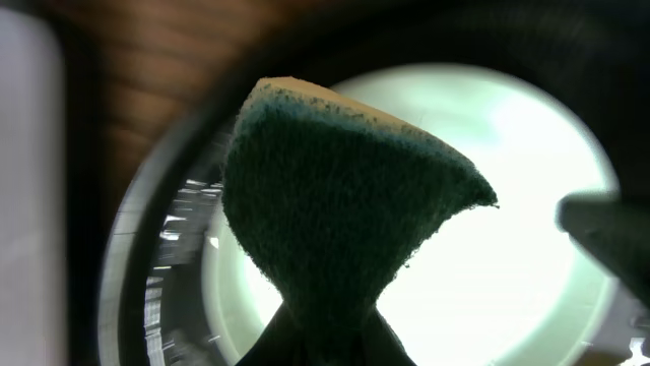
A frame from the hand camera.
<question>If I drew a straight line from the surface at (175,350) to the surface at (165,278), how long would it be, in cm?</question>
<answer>4.3</answer>
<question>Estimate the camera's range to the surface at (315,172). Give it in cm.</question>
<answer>6.8</answer>
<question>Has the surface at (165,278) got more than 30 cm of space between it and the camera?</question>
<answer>no</answer>
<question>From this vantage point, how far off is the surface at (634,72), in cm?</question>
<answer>14.9</answer>
